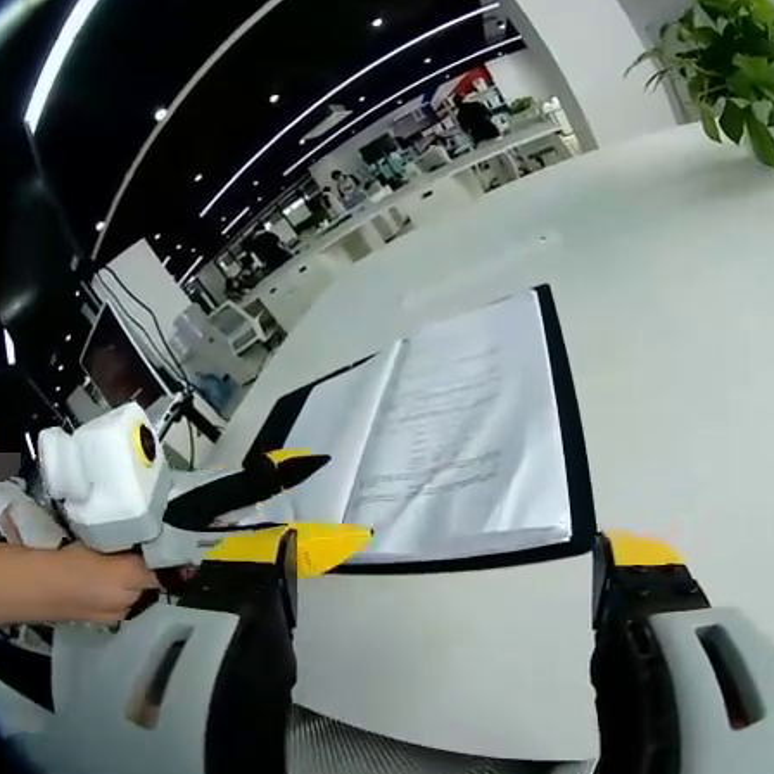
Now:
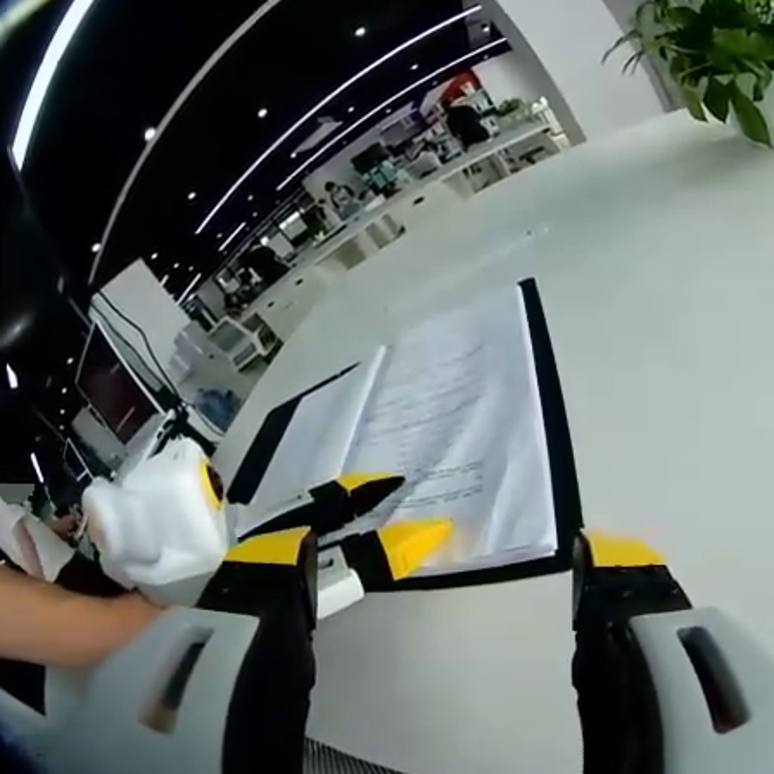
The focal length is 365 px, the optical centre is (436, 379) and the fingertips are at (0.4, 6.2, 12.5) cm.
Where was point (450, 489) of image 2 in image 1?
[467, 477]
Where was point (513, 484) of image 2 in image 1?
[529, 473]
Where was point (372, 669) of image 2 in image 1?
[387, 650]
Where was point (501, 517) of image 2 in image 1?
[518, 504]
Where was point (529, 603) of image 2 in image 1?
[543, 586]
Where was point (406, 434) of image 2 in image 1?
[424, 423]
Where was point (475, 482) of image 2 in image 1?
[492, 471]
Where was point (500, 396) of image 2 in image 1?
[517, 395]
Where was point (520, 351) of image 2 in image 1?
[537, 353]
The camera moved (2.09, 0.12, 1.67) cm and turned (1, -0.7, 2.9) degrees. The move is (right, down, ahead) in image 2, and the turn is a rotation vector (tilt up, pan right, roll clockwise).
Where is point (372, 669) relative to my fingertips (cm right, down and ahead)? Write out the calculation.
Same point in image 1: (387, 650)
Lens distortion: too large to triangulate
Depth ≈ 16.3 cm
Right of the camera ≈ -3.8 cm
Down from the camera ≈ 17.2 cm
Offset = (right, down, depth) − fingertips = (-3.8, 17.2, 16.3) − (0.4, 6.2, 12.5) = (-4.2, 11.0, 3.8) cm
Between the fingers? no
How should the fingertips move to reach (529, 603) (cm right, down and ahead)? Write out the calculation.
Same point in image 1: (543, 586)
Lens distortion: too large to triangulate
Depth ≈ 15.3 cm
Right of the camera ≈ 4.6 cm
Down from the camera ≈ 11.2 cm
Offset = (right, down, depth) − fingertips = (4.6, 11.2, 15.3) − (0.4, 6.2, 12.5) = (4.2, 5.0, 2.8) cm
Between the fingers? no
